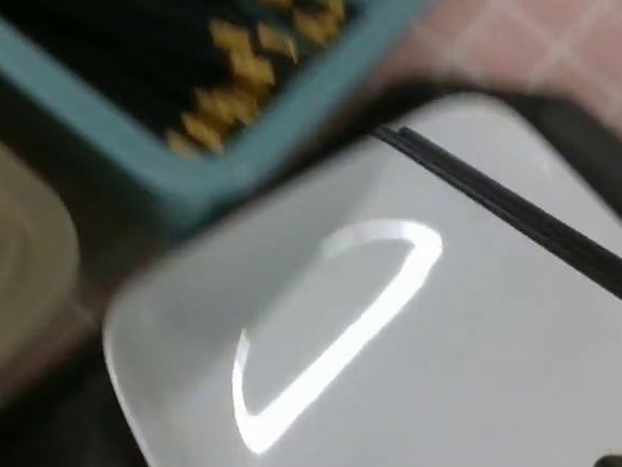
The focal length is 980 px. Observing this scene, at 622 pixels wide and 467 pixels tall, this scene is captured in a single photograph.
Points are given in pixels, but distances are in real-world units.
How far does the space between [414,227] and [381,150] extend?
40 millimetres

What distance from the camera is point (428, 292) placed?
1.362 ft

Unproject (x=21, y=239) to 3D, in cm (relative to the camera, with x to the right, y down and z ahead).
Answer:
(-9.0, 0.2, 30.3)

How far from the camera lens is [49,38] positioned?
0.44 metres

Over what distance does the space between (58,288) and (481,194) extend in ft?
0.69

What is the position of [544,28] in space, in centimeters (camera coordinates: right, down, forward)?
(11.4, -10.0, 48.9)

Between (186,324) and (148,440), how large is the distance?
2.05 inches

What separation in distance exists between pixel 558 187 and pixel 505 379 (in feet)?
0.34

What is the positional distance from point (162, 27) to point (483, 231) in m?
0.17

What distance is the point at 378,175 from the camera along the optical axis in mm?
439

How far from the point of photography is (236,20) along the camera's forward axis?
45.4cm

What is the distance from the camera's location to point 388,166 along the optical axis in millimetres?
441

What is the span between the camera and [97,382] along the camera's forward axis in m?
0.36

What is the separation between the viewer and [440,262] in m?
0.42

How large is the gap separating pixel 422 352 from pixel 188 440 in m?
0.10

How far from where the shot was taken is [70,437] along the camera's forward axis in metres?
0.35

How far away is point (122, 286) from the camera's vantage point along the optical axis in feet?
1.25

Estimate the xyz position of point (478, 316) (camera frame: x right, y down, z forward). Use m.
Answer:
(0.071, 0.035, 0.415)
